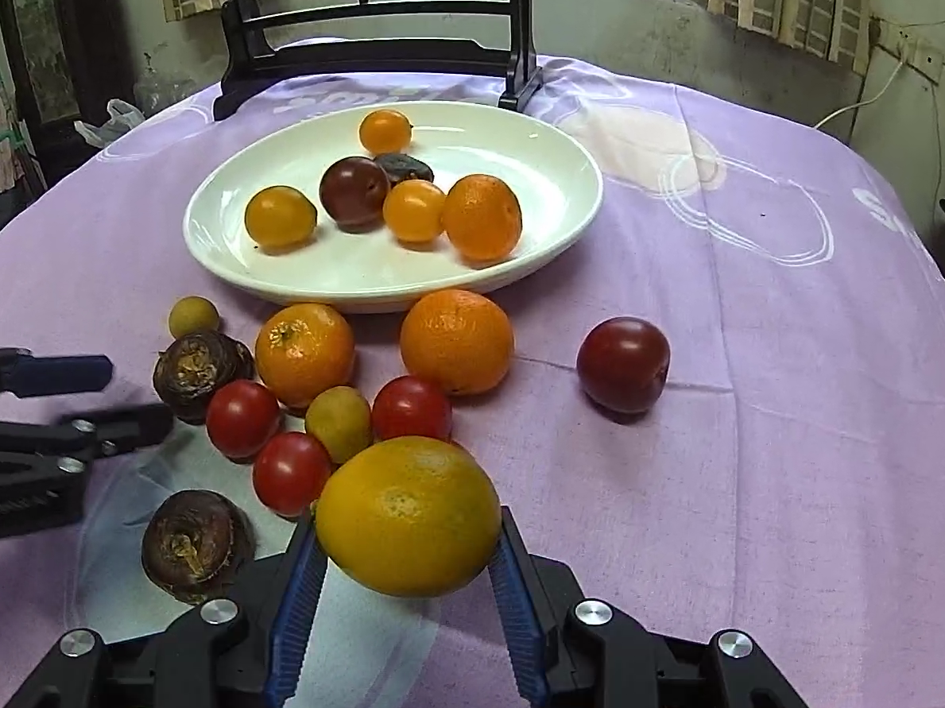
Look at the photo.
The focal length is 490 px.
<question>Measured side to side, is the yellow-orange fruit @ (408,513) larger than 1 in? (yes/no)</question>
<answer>yes</answer>
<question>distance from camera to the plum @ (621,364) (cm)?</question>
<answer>Roughly 17.5 cm from the viewpoint.</answer>
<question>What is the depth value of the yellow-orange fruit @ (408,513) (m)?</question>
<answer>Its depth is about 0.098 m.</answer>
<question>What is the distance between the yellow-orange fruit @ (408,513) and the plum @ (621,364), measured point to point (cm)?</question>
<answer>The distance is about 11.8 cm.</answer>
